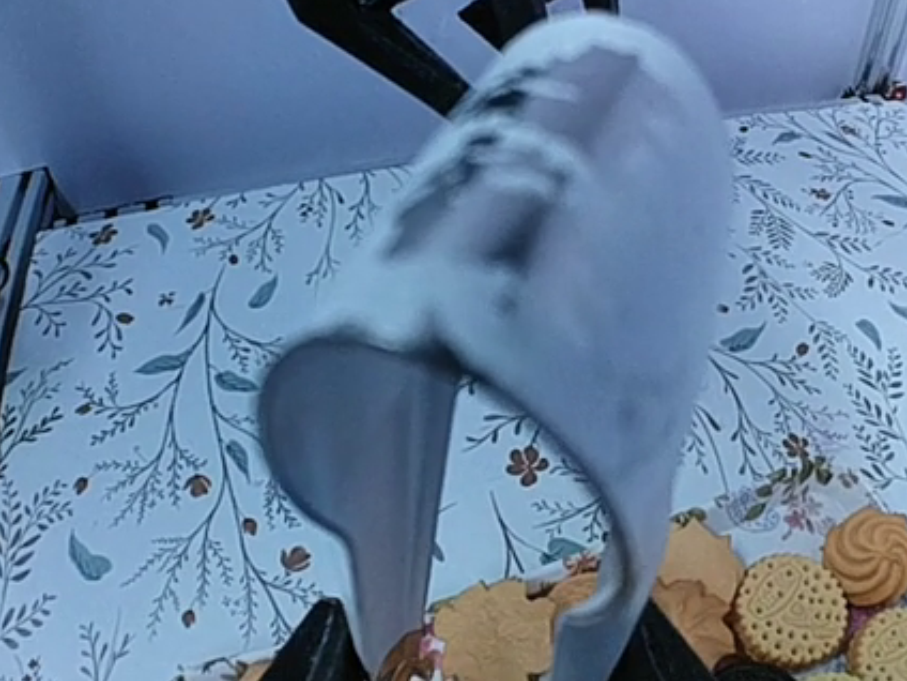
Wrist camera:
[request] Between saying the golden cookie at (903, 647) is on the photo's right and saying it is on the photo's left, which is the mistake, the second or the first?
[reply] the second
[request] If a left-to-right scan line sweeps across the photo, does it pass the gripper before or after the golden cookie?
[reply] before
